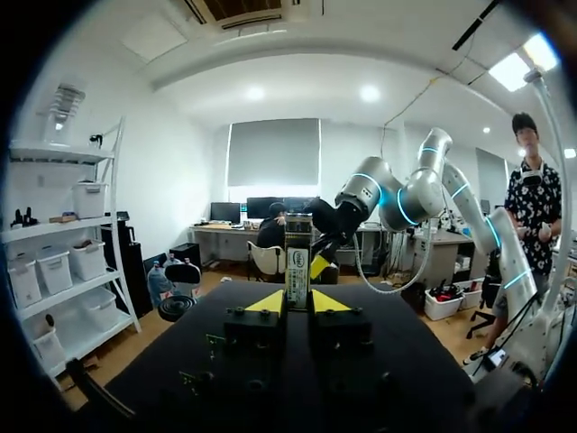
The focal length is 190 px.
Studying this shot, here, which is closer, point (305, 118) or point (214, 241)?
point (305, 118)

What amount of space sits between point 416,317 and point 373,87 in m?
2.52

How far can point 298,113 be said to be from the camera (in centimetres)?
278.6

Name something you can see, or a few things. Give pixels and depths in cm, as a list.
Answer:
- optical module (297, 257): 10.9 cm

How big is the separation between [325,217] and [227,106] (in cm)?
291.3

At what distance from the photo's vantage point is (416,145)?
2598 mm

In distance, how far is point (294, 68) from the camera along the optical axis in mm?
1610

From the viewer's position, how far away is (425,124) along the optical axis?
2.46m

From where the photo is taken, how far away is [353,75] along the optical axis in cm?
166.0

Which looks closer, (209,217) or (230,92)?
(230,92)

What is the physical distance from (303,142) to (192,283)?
2.66 metres

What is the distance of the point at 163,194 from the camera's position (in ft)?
6.68

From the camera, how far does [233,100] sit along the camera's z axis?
88.50 inches

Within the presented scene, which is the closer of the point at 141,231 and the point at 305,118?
the point at 141,231

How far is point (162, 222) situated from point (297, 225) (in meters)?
2.60

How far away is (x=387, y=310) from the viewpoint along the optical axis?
0.49 metres

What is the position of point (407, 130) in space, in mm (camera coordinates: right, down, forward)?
(1892, -1552, 2596)

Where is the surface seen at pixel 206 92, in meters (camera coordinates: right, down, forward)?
(-1.218, -1.713, 1.893)
